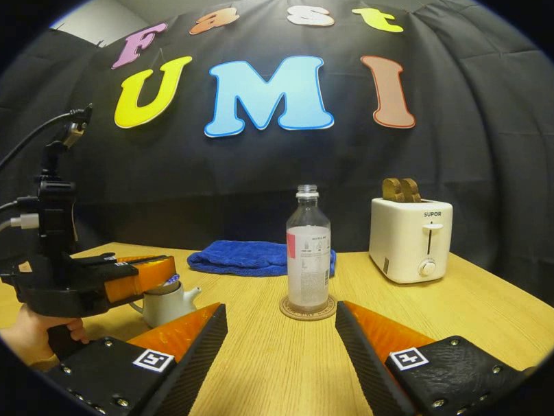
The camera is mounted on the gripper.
- pixel (169, 230) depth estimate: 61.0 cm.
- pixel (169, 230) ↔ pixel (241, 347) distance: 51.4 cm.
- proximity winner pixel (198, 281) vs pixel (400, 113): Pixel (198, 281).
- pixel (335, 143) vs pixel (241, 347) nearer: Pixel (241, 347).
